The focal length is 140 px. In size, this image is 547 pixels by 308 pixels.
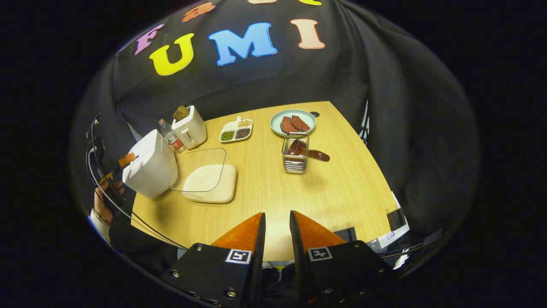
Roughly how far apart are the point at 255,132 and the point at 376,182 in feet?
1.668

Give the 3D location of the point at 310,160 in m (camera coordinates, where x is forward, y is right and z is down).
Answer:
(0.433, 0.116, 0.012)

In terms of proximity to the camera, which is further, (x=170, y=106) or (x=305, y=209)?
(x=170, y=106)

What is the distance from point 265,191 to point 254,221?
0.270 metres

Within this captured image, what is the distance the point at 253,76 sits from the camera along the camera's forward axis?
0.640 meters

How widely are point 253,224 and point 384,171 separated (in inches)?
33.95

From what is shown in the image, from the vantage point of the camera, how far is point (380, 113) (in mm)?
547

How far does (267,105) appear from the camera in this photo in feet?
2.568

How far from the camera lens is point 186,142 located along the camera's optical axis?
53.9cm

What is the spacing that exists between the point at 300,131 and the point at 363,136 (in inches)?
24.57

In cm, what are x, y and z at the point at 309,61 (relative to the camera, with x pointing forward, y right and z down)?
(58.5, 20.2, -62.9)

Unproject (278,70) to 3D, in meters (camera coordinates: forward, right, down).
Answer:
(0.629, 0.026, -0.555)

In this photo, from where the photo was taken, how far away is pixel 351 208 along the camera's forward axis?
29.5 centimetres

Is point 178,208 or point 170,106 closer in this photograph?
point 178,208

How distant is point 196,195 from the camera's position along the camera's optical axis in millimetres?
319

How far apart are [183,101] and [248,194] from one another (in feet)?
2.504

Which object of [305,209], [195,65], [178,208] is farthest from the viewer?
[195,65]

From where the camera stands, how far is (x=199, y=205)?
14.99 inches

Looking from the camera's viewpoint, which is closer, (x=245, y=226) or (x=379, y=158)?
(x=245, y=226)

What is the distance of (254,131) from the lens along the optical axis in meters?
0.581

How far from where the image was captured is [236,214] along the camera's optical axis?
349mm

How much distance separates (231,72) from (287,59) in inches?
12.82

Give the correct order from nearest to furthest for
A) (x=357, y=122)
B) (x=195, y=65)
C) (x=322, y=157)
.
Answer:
1. (x=322, y=157)
2. (x=195, y=65)
3. (x=357, y=122)
